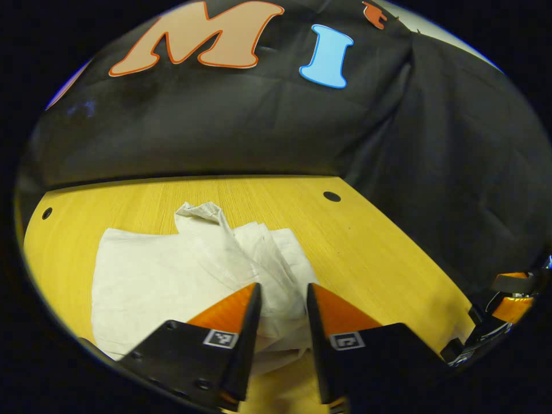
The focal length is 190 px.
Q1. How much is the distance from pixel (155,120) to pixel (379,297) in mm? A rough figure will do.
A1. 636 mm

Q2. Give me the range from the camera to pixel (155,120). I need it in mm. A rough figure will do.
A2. 315 mm

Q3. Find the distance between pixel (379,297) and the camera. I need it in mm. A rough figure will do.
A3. 266 mm

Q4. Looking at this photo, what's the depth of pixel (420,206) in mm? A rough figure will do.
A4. 578 mm

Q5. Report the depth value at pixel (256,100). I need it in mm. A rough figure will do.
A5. 383 mm

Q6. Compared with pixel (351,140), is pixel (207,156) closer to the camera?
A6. yep

